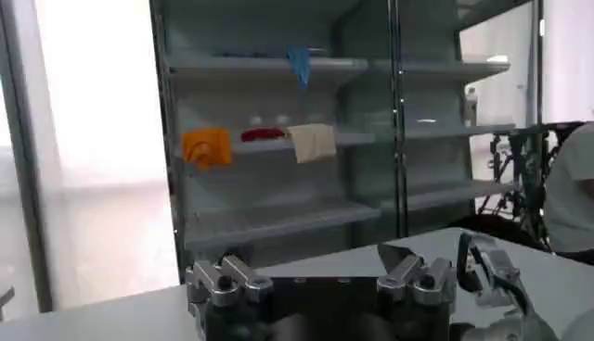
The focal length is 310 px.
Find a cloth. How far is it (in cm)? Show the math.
Pixel: (312, 136)
Endpoints: (309, 124), (318, 159)
Apparent size = √((318 − 309)² + (159 − 124)²) = 36 px
Real size ≈ 15.2 cm
Depth = focal length × real size / apparent size = 310 × 15.2 / 36 = 130.9 cm
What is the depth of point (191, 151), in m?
1.155
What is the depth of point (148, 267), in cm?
167.7
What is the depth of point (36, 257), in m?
1.514
